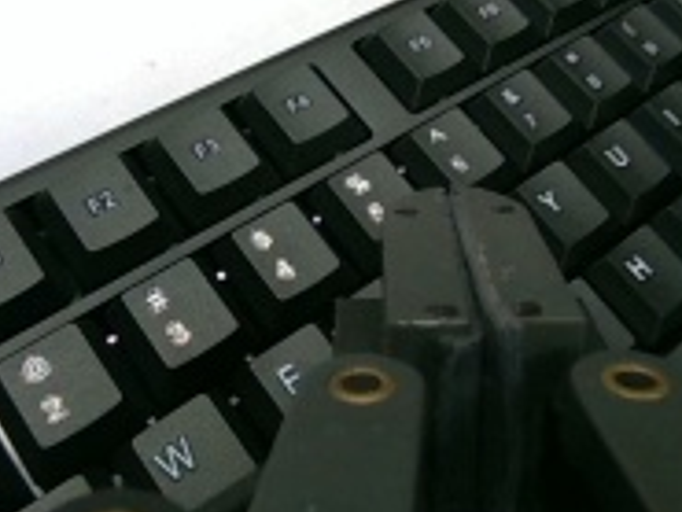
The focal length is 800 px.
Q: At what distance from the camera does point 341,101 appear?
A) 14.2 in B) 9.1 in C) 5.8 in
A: C
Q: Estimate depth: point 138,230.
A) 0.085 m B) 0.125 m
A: B
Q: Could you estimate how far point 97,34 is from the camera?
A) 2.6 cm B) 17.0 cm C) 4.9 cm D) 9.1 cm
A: B
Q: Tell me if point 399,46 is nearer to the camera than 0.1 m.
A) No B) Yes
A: A
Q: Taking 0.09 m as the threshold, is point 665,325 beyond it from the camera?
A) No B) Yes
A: B
